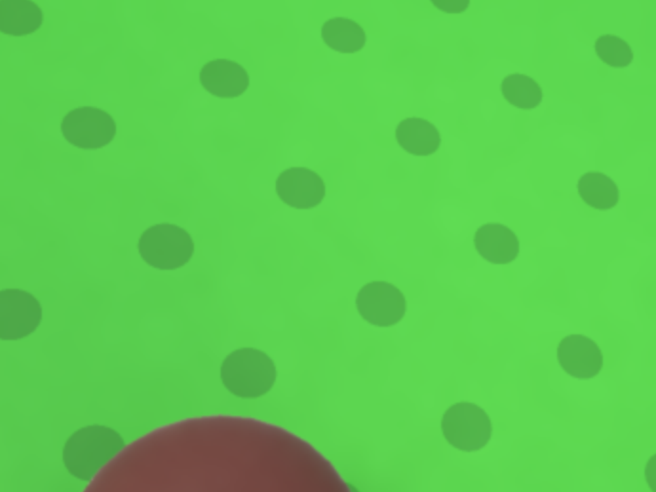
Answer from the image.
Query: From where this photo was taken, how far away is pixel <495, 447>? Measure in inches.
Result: 7.4 in
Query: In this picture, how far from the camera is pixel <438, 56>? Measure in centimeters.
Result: 23.2 cm
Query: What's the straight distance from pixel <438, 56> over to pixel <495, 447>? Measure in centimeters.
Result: 9.1 cm
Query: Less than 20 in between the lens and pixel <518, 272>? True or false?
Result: true
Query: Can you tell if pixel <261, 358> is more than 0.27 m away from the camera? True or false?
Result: false
